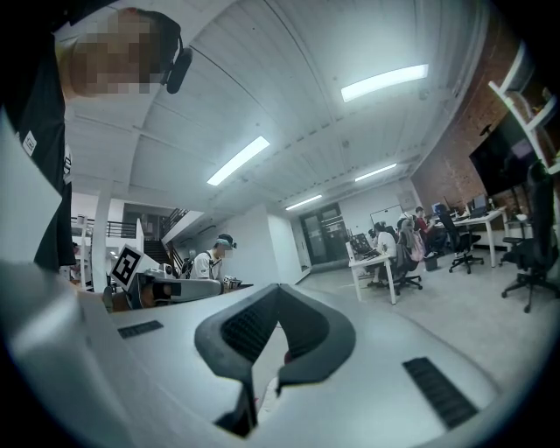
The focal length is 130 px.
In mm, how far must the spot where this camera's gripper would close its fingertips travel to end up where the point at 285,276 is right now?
3957

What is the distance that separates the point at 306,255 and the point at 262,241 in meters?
2.40

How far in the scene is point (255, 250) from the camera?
400.3 centimetres

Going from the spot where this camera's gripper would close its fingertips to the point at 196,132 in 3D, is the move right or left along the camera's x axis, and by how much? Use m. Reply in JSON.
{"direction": "left", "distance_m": 1.129}

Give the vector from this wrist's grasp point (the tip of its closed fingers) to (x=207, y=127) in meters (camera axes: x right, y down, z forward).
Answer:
(-0.951, -1.317, 1.307)

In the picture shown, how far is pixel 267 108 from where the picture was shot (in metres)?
1.38

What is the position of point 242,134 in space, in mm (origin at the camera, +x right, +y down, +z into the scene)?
(-540, -1291, 1703)

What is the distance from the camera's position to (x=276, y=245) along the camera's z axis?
3.87 m

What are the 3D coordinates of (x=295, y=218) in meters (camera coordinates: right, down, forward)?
(0.688, -0.149, 5.683)

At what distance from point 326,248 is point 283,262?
7.334 feet

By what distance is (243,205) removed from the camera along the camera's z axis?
161.85 inches

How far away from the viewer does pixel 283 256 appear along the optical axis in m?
4.03

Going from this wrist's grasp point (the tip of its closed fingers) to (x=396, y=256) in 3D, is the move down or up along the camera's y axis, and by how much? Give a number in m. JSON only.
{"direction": "down", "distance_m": 0.506}

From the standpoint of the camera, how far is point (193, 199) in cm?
305.6

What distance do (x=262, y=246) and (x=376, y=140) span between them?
401.8 centimetres

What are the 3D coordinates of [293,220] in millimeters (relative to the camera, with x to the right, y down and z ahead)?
(596, -71, 5541)

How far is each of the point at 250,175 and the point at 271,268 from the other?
2.55 m

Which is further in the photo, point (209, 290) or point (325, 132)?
point (325, 132)

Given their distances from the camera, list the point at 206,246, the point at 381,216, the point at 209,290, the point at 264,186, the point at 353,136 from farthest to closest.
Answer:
1. the point at 206,246
2. the point at 381,216
3. the point at 264,186
4. the point at 353,136
5. the point at 209,290

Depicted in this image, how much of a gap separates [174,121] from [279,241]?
147.39 inches

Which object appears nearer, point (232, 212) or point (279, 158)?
point (279, 158)

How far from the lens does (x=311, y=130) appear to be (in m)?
1.89

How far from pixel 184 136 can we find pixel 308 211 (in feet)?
16.51

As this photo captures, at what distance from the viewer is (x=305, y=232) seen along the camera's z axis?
5.64 metres

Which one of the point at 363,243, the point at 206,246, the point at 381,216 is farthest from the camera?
the point at 206,246

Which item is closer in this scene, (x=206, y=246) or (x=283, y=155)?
(x=283, y=155)

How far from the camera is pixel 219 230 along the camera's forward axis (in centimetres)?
502.1
